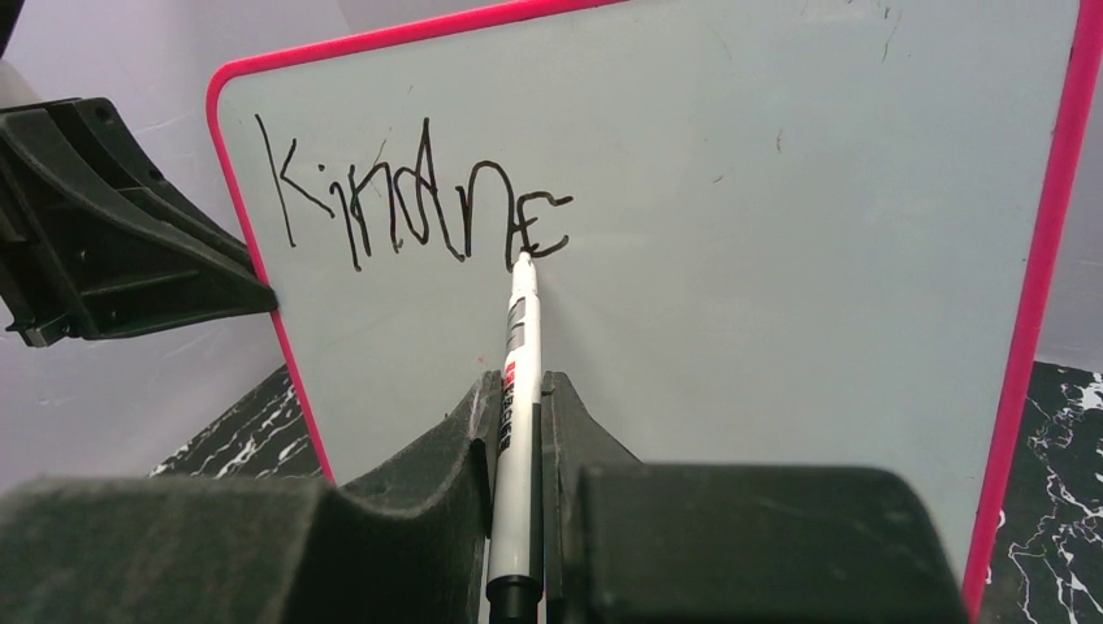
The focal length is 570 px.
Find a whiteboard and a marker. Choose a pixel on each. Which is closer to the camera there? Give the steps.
Whiteboard: at (768, 161), depth ≈ 16.4 cm
Marker: at (515, 585), depth ≈ 8.7 cm
Compare the depths: 8.7 < 16.4
Closer: marker
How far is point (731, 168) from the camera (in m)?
0.169
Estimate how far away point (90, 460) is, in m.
0.661
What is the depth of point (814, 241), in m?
0.168
